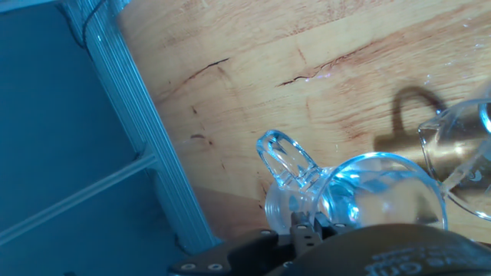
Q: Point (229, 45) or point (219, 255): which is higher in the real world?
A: point (219, 255)
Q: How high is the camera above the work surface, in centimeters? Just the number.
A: 32.0
